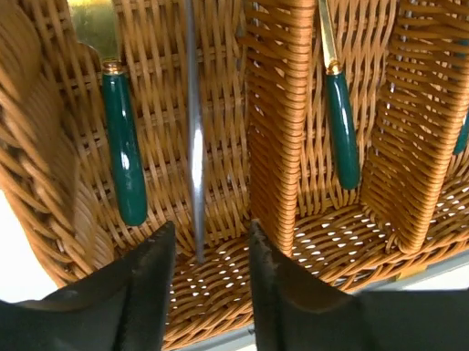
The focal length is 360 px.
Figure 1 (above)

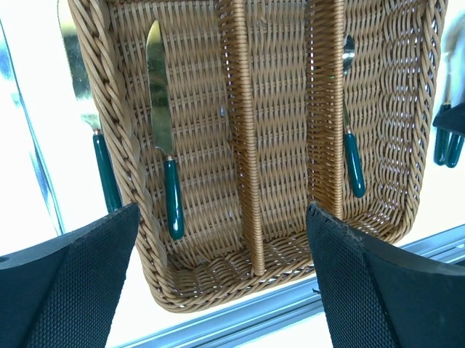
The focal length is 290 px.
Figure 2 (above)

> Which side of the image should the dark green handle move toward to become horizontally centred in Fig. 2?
Left.
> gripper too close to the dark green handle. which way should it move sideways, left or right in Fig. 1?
Right.
